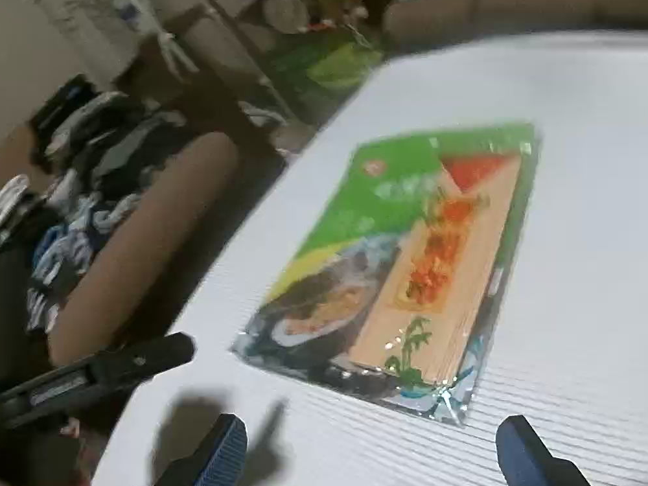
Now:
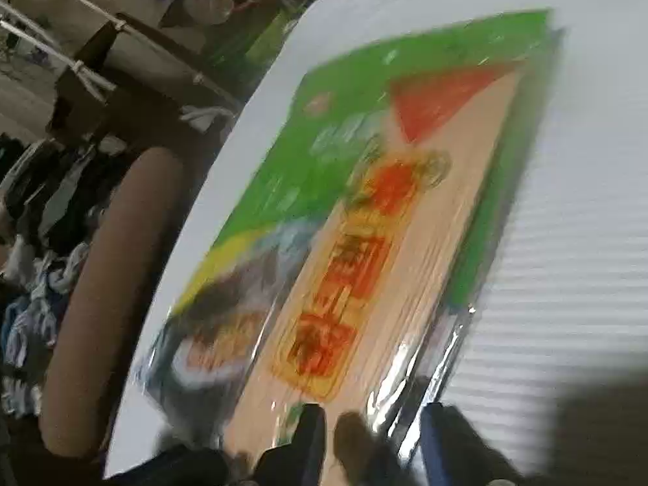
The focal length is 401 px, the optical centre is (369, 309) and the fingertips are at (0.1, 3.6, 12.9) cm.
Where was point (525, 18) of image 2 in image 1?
[522, 128]
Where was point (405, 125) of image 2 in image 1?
[456, 181]
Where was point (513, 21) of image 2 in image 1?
[515, 129]
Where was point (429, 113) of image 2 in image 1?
[473, 175]
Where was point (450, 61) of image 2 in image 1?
[480, 148]
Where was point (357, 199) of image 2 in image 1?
[434, 218]
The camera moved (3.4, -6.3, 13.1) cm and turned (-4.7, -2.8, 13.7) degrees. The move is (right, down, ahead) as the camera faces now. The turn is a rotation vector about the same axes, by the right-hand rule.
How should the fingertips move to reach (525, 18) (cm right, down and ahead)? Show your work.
Same point in image 1: (522, 128)
Lens distortion: too large to triangulate
Depth by eye ≈ 15.9 cm
Right of the camera ≈ 8.2 cm
Down from the camera ≈ -15.4 cm
Offset = (right, down, depth) − fingertips = (8.2, -15.4, 15.9) − (0.1, 3.6, 12.9) = (8.1, -19.0, 3.0) cm
Would closing now pinch that exact spot? no
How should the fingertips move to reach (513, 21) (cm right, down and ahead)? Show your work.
Same point in image 1: (515, 129)
Lens distortion: too large to triangulate
Depth by eye ≈ 16.3 cm
Right of the camera ≈ 7.7 cm
Down from the camera ≈ -15.4 cm
Offset = (right, down, depth) − fingertips = (7.7, -15.4, 16.3) − (0.1, 3.6, 12.9) = (7.6, -19.0, 3.4) cm
Would closing now pinch that exact spot? no
